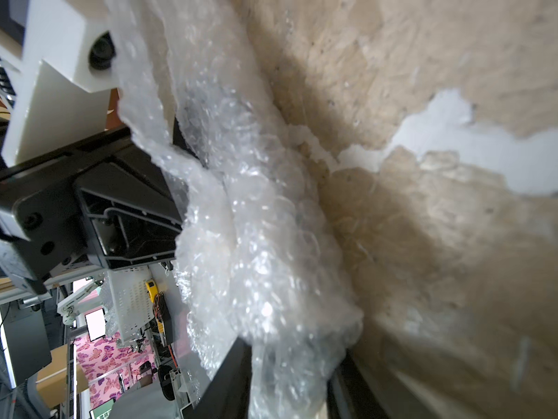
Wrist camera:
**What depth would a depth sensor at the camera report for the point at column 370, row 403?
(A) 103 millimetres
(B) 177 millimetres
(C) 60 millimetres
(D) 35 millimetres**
C

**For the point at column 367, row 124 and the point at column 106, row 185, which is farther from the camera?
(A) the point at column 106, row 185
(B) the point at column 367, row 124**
A

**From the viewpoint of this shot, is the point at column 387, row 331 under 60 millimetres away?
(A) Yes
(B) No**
B

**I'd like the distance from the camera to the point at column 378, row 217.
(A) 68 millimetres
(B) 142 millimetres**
A

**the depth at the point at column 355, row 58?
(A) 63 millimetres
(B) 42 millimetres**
A

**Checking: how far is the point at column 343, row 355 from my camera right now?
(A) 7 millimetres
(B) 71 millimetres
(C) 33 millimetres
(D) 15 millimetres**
B

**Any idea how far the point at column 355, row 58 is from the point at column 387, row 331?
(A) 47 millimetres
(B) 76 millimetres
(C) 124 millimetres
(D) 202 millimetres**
B

